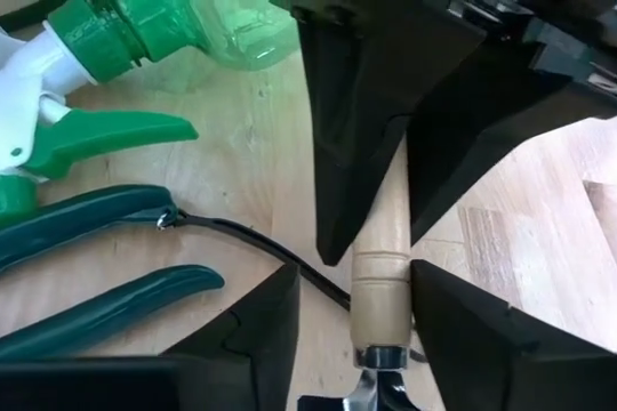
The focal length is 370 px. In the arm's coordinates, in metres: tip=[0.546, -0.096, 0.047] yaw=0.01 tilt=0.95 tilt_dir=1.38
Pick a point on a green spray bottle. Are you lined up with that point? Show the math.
Green spray bottle: pixel (120, 51)
Going straight down, the gripper lands at: (350, 273)
Error right in the image ≈ -0.089 m
Error up in the image ≈ 0.092 m
Image right, in the arm's axes = (cos(yaw), sin(yaw)) = (cos(0.01), sin(0.01)) = (1.000, 0.010)
Image up, in the arm's axes = (-sin(yaw), cos(yaw)) = (-0.010, 1.000)
Move = error right × image right + error up × image up = -0.089 × (1.000, 0.010) + 0.092 × (-0.010, 1.000) = (-0.090, 0.091) m
Target = tip + move = (0.546, -0.096) + (-0.090, 0.091) = (0.456, -0.005) m
Distance to move = √((-0.090)² + 0.091²) = 0.128 m
Lined up (within 0.02 m)? 0.128 ≥ 0.02, so no
